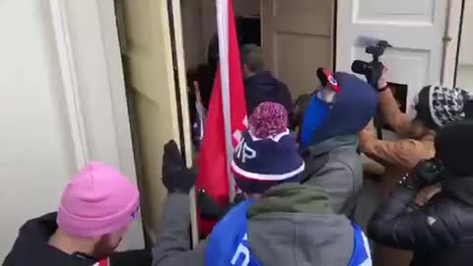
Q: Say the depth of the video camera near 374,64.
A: Maybe 3106 millimetres.
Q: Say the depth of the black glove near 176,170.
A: Maybe 2459 millimetres.
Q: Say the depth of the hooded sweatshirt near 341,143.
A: Maybe 2654 millimetres.
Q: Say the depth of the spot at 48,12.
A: Maybe 2780 millimetres.
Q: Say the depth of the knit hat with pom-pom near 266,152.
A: Maybe 2323 millimetres.
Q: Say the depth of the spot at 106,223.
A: Maybe 2320 millimetres.
